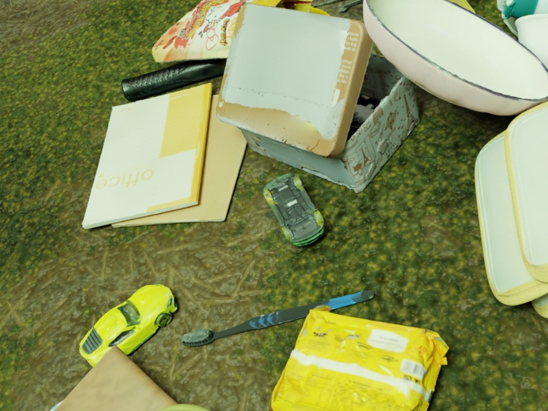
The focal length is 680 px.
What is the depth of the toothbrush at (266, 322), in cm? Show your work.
Opposite edges: (181, 342), (373, 296)
True size across the line of sight ≈ 18.4 cm
Apparent size = sqrt((373 - 181)^2 + (342 - 296)^2) = 197 px
Depth = focal length * true size / apparent size = 680 * 18.4 / 197 = 63.5 cm
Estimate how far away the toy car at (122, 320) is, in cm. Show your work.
Opposite edges: (84, 359), (171, 290)
True size across the line of sight ≈ 10.9 cm
Apparent size = sqrt((171 - 84)^2 + (359 - 290)^2) = 111 px
Depth = focal length * true size / apparent size = 680 * 10.9 / 111 = 66.8 cm
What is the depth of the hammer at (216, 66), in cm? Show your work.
Opposite edges: (127, 99), (322, 10)
True size across the line of sight ≈ 28.6 cm
Apparent size = sqrt((322 - 127)^2 + (99 - 10)^2) = 214 px
Depth = focal length * true size / apparent size = 680 * 28.6 / 214 = 90.9 cm
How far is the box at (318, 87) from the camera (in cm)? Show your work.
Opposite edges: (229, 51), (415, 126)
True size across the line of sight ≈ 21.1 cm
Apparent size = sqrt((415 - 229)^2 + (126 - 51)^2) = 201 px
Depth = focal length * true size / apparent size = 680 * 21.1 / 201 = 71.4 cm
